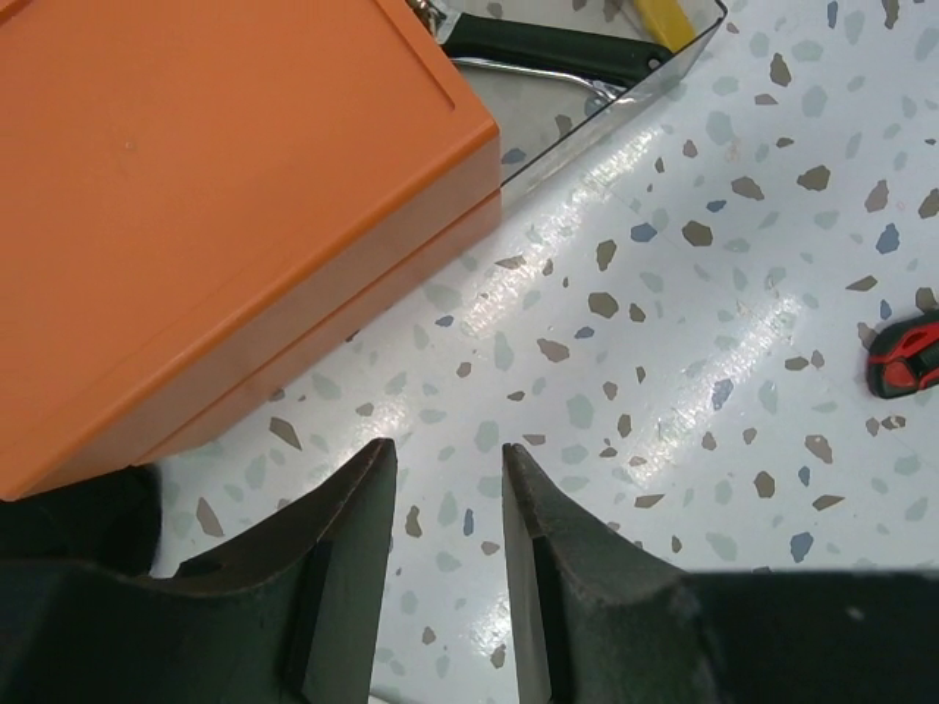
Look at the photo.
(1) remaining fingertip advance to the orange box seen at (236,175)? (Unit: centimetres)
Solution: The forward distance from the fingertips along the gripper's pointing direction to the orange box seen at (236,175) is 10.9 centimetres.
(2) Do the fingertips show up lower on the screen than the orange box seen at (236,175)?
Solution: Yes.
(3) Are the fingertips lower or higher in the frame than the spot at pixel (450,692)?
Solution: In the frame, the fingertips appear higher than the spot at pixel (450,692).
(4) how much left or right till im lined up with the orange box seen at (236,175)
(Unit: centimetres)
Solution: The left/right gap between the gripper fingers and the orange box seen at (236,175) measures 8.0 centimetres left.
